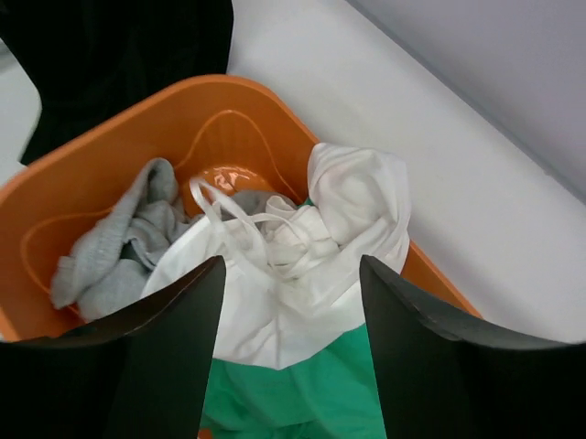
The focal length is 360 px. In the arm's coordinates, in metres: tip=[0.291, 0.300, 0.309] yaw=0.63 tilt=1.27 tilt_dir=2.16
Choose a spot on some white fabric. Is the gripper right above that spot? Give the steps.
White fabric: at (291, 294)
Going straight down, the gripper lands at: (273, 310)
Offset right in the image: about 0.014 m
Offset up in the image: about 0.014 m
Image right, in the arm's axes = (cos(yaw), sin(yaw)) = (cos(0.63), sin(0.63)) = (0.808, 0.589)
Image up, in the arm's axes = (-sin(yaw), cos(yaw)) = (-0.589, 0.808)
Move = offset right * image right + offset up * image up = 0.014 * (0.808, 0.589) + 0.014 * (-0.589, 0.808) = (0.003, 0.020) m
Goal = tip + move = (0.291, 0.300) + (0.003, 0.020) = (0.294, 0.320) m
Distance to move = sqrt(0.003^2 + 0.020^2) = 0.02022 m
Lined up (within 0.02 m)? 0.02022 >= 0.02, so no
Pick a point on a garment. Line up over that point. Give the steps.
Garment: at (94, 57)
Going straight down, the gripper lands at: (273, 310)
Offset right in the image: about -0.221 m
Offset up in the image: about 0.312 m
Image right, in the arm's axes = (cos(yaw), sin(yaw)) = (cos(0.63), sin(0.63)) = (0.808, 0.589)
Image up, in the arm's axes = (-sin(yaw), cos(yaw)) = (-0.589, 0.808)
Move = offset right * image right + offset up * image up = -0.221 * (0.808, 0.589) + 0.312 * (-0.589, 0.808) = (-0.362, 0.122) m
Goal = tip + move = (0.291, 0.300) + (-0.362, 0.122) = (-0.071, 0.422) m
Distance to move = sqrt((-0.362)^2 + 0.122^2) = 0.382 m
Lined up already (within 0.02 m)? 0.382 >= 0.02, so no
